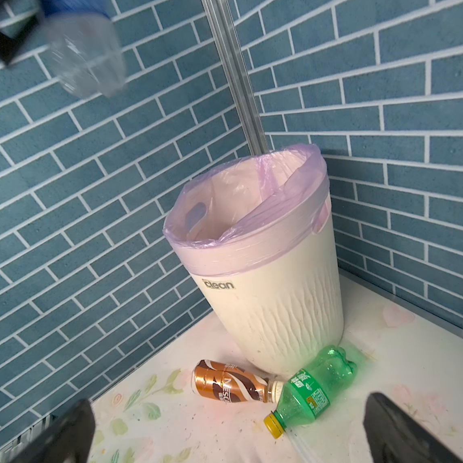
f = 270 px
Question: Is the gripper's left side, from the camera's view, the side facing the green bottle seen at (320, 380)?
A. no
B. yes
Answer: A

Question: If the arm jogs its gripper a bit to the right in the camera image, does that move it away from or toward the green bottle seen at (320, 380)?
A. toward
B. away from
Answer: A

